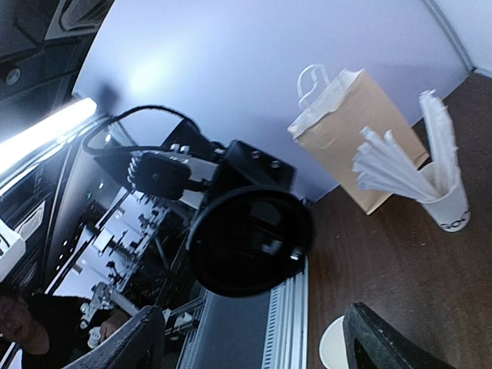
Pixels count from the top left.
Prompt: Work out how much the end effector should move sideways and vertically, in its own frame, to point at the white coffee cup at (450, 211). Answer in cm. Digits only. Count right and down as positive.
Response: [31.5, 8.7]

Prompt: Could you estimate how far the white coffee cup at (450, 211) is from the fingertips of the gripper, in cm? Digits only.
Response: 39.4

